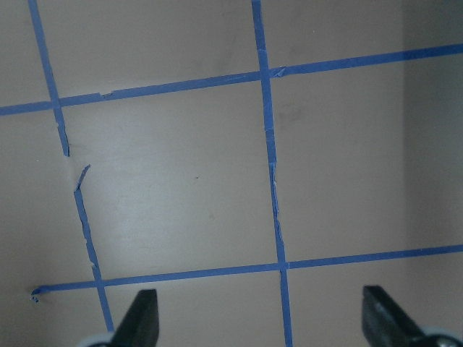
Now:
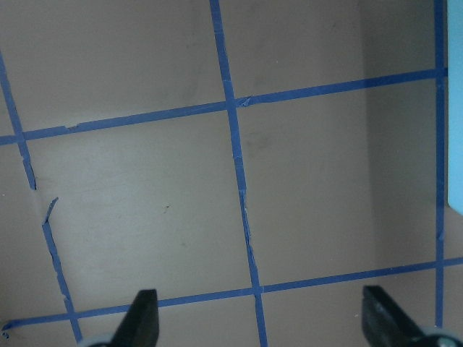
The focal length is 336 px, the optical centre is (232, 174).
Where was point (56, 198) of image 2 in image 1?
[88, 165]
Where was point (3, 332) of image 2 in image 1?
[32, 296]
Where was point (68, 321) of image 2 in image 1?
[95, 289]
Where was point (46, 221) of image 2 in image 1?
[78, 188]
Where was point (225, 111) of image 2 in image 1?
[258, 81]
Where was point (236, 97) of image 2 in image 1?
[270, 67]
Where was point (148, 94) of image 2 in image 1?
[183, 62]
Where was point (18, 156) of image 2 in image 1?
[53, 122]
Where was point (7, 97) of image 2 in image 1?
[45, 63]
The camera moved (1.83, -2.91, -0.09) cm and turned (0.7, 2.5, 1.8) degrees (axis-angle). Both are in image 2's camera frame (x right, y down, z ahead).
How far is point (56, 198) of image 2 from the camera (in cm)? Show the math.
In image 1: (88, 165)
Lens distortion: small
With the camera's turn undone = (88, 165) rotated by (-0.7, -2.5, -1.8) degrees = (70, 174)
Shift in y = 174 - 198 = -24 px
Pixels from centre = 174 - 174 = 0 px
Depth = (focal length * move down - pixels from centre * move ahead) / shift = (336 * (-2.91) - 0 * (-0.09)) / (-24) = (-977.76 - 0) / (-24) = -977.76 / (-24) = 40.7 cm
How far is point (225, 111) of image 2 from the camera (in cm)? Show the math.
In image 1: (258, 81)
Lens distortion: small
With the camera's turn undone = (258, 81) rotated by (-0.7, -2.5, -1.8) degrees = (240, 85)
Shift in y = 85 - 111 = -26 px
Pixels from centre = 85 - 174 = -89 px
Depth = (focal length * move down - pixels from centre * move ahead) / shift = (336 * (-2.91) - (-89) * (-0.09)) / (-26) = (-977.76 - 8.01) / (-26) = -985.77 / (-26) = 37.9 cm
